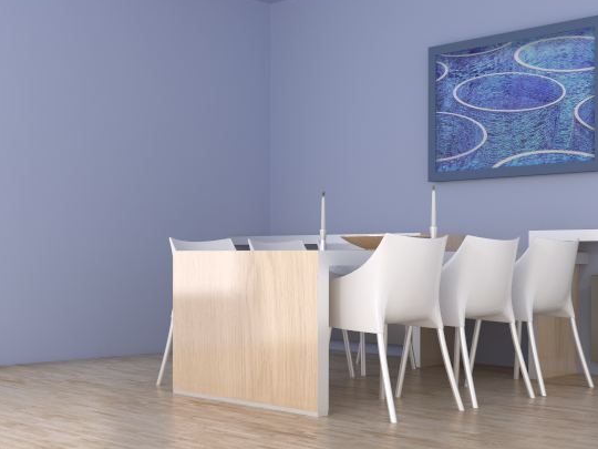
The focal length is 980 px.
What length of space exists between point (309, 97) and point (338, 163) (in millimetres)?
606

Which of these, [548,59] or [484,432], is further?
[548,59]

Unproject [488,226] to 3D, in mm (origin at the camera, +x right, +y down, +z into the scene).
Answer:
(1219, 16, 6401)

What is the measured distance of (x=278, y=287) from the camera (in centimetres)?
440

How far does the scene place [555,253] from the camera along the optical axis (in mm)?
5095

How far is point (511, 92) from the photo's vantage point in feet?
20.5

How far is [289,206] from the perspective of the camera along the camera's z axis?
7.67 meters

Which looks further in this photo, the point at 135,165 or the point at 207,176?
the point at 207,176

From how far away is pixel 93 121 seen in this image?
261 inches

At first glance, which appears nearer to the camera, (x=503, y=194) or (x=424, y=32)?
(x=503, y=194)

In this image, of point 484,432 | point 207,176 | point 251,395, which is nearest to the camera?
point 484,432

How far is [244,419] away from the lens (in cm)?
413

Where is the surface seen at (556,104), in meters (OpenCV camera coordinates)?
(1.54, -0.72, 6.01)

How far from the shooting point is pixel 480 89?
6394 millimetres

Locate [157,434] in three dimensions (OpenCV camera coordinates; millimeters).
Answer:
(-549, 813, 3770)

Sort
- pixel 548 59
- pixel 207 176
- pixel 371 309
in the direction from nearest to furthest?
pixel 371 309 → pixel 548 59 → pixel 207 176

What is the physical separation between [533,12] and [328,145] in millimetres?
1847

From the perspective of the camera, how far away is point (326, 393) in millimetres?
4260

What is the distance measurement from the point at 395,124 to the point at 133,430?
3.71 metres

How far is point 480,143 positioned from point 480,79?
41cm

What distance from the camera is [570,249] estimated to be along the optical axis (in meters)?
5.18

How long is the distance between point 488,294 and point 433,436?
111cm

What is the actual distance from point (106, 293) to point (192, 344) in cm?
202
